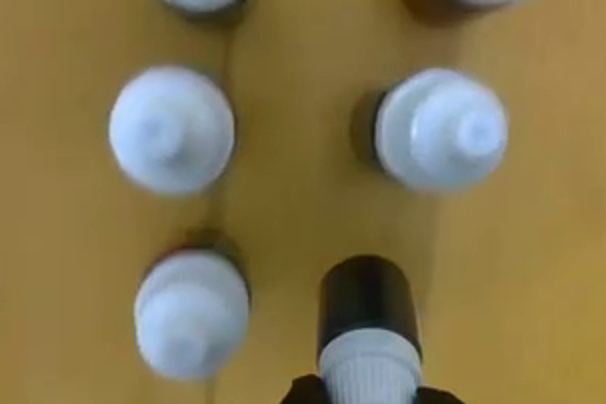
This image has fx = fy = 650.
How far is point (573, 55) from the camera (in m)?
0.13
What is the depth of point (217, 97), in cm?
8.9
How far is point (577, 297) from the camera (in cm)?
14.2
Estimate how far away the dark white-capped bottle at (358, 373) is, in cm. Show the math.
Physical size ≈ 1.6 cm
Edges: (321, 373), (421, 373)
Size in the image = 421 − 321 = 100 px
Depth = focal length × physical size ÷ size in the image = 650 × 1.6 ÷ 100 = 10.4 cm
